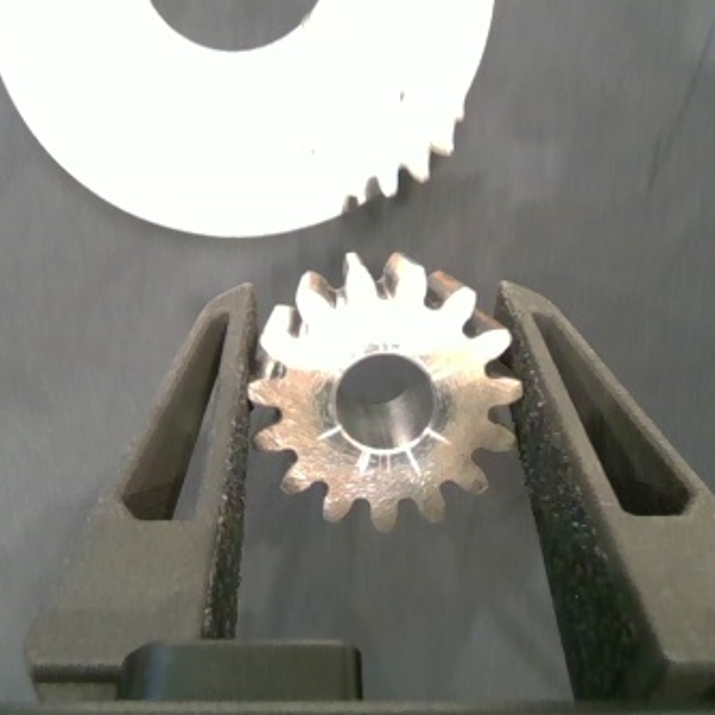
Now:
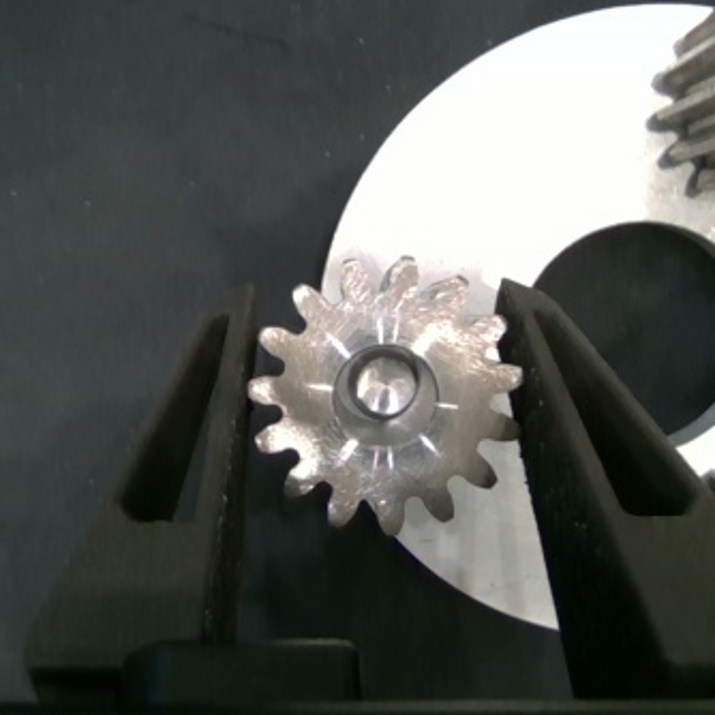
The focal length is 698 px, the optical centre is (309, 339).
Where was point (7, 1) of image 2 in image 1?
out of view
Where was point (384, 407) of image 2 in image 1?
moved
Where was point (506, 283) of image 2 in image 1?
on the gripper
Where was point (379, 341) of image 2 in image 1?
moved
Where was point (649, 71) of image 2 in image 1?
out of view
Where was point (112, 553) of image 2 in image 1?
on the gripper
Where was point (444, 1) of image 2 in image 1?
out of view
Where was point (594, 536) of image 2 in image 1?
on the gripper
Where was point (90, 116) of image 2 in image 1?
out of view
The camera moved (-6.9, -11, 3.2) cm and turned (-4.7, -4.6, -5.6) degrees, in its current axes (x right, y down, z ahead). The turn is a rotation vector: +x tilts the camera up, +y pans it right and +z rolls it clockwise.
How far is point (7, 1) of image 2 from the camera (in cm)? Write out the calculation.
Match in image 1: out of view, so can't triangulate
Depth by eye ~ 16.3 cm
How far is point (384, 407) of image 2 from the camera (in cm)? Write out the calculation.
Match in image 1: it moved, so can't triangulate
Depth by eye ~ 10.4 cm
